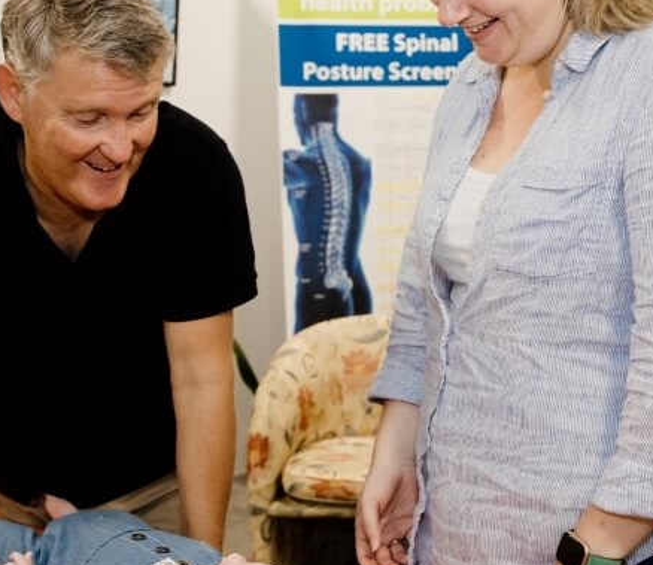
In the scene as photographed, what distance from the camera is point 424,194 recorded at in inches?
57.6

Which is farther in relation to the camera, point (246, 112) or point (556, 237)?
point (246, 112)

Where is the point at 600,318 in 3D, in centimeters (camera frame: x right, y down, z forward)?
(29, 4, 124)

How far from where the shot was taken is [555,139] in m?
1.28

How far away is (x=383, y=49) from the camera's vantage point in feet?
15.0

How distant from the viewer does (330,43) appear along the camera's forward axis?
4504 millimetres

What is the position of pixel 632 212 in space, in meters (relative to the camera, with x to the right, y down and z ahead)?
(0.31, -0.07, 1.19)

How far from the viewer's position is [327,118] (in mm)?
4506

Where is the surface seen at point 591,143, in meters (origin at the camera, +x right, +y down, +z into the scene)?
(0.28, -0.15, 1.24)

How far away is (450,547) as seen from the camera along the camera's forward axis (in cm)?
138

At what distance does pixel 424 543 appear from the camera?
4.75 feet

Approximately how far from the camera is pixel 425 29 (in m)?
4.60

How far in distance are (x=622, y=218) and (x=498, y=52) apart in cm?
25

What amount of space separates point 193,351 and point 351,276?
292 centimetres

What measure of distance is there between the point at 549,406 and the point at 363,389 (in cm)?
246

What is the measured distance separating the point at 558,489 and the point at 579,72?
1.50ft

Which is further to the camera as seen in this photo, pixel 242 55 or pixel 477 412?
pixel 242 55

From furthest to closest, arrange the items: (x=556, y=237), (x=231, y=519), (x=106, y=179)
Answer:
(x=231, y=519) > (x=106, y=179) > (x=556, y=237)

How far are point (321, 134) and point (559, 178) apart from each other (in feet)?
10.8

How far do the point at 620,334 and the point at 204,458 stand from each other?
0.71 m

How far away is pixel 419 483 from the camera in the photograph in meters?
1.44

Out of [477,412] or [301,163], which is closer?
[477,412]

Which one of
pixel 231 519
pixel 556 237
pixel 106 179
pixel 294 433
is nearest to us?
pixel 556 237
